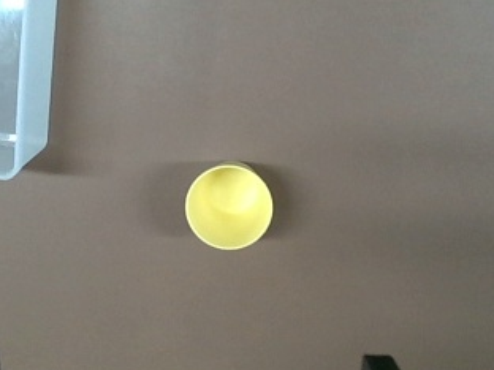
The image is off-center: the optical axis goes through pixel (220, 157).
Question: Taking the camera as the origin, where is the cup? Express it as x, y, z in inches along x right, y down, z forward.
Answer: [0.3, 2.0, 24.1]

